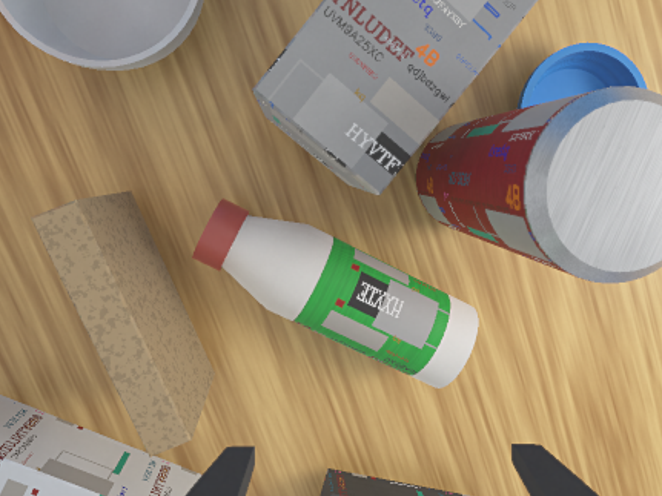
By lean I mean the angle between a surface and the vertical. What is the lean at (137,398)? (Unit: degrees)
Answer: 90 deg
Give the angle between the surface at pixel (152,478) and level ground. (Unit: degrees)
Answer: 90 deg
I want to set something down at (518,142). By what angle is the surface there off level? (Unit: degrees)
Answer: 90 deg
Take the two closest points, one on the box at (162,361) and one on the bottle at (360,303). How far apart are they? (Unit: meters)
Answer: 0.018 meters
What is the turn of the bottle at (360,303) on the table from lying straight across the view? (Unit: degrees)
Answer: 27 deg
